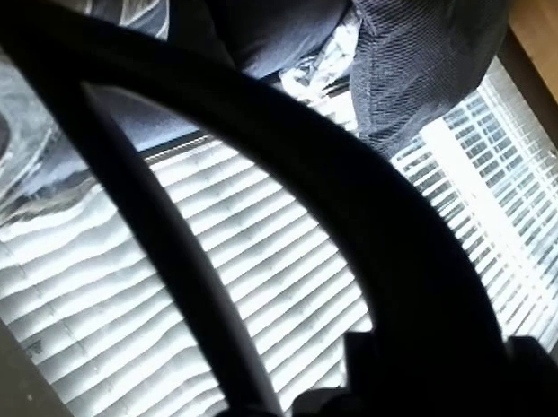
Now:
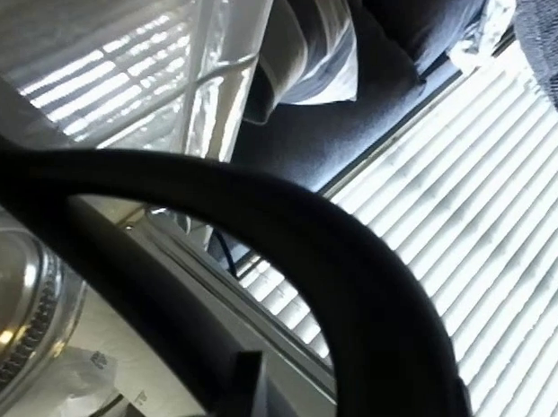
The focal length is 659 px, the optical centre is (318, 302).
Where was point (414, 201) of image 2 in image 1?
[208, 206]
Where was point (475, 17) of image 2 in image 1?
[314, 51]
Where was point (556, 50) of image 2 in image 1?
[381, 110]
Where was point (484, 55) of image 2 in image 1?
[315, 90]
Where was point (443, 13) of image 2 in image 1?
[281, 35]
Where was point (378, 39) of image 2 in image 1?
[205, 34]
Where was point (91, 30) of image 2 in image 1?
out of view
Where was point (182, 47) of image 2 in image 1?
out of view
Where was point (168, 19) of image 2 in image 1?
out of view
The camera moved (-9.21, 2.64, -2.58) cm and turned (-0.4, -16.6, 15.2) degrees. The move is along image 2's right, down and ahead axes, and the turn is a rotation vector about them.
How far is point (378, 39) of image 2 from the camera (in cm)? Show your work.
Match in image 1: (205, 34)
Lens distortion: small
Without the rotation = (205, 34) rotated by (0.4, 16.6, -15.2) degrees = (329, 48)
Disparity in x = 329 - 378 = -49 px
Pixels from centre = 329 - 318 = 11 px
Depth = (focal length * move right - pixels from centre * move ahead) / disparity = (659 * (-9.21) - 11 * (-2.58)) / (-49) = (-6069.39 - (-28.38)) / (-49) = -6041.01 / (-49) = 123.3 cm
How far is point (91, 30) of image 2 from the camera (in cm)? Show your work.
Match in image 1: out of view, so can't triangulate
Estimated depth ~ 24.5 cm
